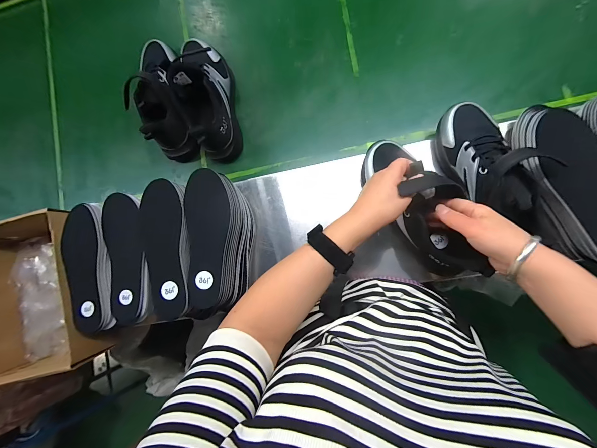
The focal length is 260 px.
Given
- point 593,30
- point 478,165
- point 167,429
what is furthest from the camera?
point 593,30

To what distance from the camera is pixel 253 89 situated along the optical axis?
52.7 cm

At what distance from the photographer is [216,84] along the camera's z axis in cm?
47.5

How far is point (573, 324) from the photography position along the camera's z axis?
0.243m

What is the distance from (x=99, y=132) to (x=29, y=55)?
1.787ft

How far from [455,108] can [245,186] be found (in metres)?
0.363

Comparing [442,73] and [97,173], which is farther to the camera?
[97,173]

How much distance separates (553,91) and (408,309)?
468 millimetres

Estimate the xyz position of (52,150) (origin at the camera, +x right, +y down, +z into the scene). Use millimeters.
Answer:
(-544, -162, 577)

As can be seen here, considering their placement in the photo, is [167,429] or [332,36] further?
[332,36]

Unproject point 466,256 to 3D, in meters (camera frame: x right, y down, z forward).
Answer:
(0.245, 0.047, 0.382)

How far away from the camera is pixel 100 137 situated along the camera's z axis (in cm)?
55.6

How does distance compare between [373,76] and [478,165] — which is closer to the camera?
[478,165]

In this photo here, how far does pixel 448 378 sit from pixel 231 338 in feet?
0.652

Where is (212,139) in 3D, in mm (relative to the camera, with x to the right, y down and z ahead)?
(-152, -148, 460)

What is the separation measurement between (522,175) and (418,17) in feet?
1.184

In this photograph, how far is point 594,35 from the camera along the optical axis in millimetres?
431

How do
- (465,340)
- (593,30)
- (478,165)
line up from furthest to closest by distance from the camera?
(593,30), (478,165), (465,340)

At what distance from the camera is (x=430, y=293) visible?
14.35 inches

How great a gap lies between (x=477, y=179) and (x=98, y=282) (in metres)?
0.587

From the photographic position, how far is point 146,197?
40.6cm

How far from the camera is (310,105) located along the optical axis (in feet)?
1.682

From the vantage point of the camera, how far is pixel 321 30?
510mm
